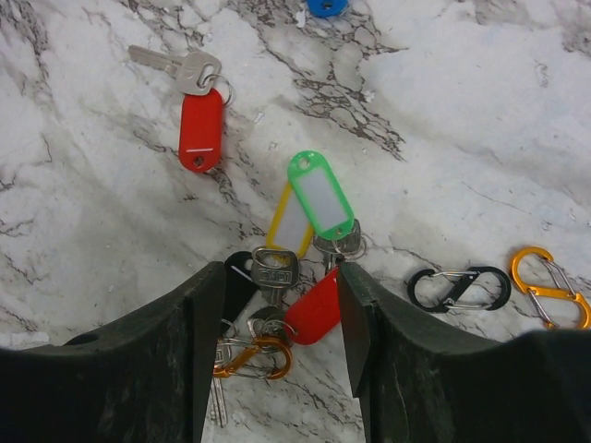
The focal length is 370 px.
From which side of the photo should a sideways-moving cover start so that the green tag at pixel (x=310, y=175) stays visible longer than the silver key at pixel (x=194, y=71), right or left?
1. left
2. right
1
Starting at the green tag at pixel (x=310, y=175) and applying the offset to the red-tagged key at pixel (x=201, y=114) twice, on which side of the red-tagged key at pixel (x=201, y=114) do you land, right or left?
1. left
2. right
1
If you counted objects on each side of the photo's vertical midline, which side's count, right or left, would leave out the silver key at pixel (x=194, y=71)?
1. left
2. right
2
